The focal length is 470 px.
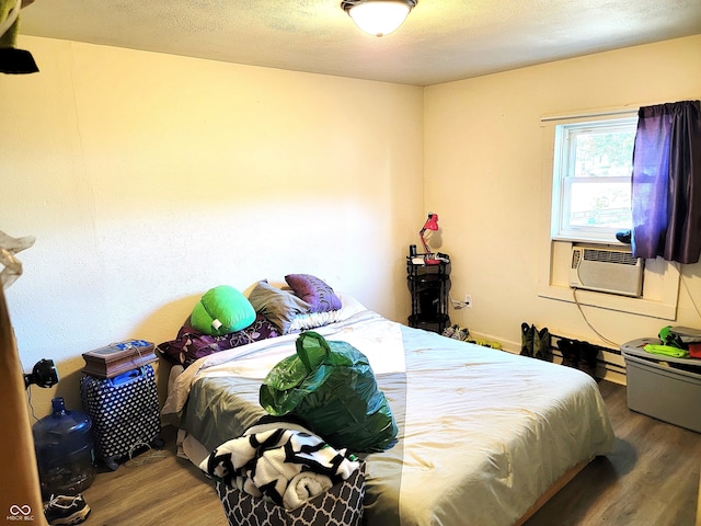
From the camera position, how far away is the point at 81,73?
263cm

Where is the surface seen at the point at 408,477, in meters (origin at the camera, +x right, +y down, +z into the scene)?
(0.21, 0.79, 1.73)

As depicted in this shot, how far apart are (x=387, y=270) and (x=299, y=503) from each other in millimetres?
3037

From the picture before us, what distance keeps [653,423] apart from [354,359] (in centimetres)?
225

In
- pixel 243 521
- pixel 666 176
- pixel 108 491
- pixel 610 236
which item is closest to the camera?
pixel 243 521

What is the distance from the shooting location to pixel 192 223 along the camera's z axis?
3145mm

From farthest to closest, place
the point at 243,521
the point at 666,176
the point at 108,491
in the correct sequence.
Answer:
the point at 666,176 → the point at 108,491 → the point at 243,521

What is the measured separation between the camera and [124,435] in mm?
2656

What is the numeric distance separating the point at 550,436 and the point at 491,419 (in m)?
0.30

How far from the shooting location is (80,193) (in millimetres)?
2695

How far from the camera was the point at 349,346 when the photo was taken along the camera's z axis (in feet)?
6.59

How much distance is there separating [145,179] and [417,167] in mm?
2510

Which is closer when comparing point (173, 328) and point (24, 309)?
point (24, 309)

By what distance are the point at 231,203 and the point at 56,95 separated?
118cm

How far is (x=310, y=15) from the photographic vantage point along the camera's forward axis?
2.27 m

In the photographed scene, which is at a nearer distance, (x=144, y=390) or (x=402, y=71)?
(x=144, y=390)

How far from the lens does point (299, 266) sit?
12.2 ft

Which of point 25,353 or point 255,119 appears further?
point 255,119

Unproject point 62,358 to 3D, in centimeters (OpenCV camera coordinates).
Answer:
(-166, 55, 271)

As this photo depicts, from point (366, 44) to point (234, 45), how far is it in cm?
78

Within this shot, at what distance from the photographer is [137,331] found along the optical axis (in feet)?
9.78

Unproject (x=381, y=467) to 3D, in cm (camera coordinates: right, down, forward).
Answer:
(12, 78, 179)

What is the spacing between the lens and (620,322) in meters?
3.42
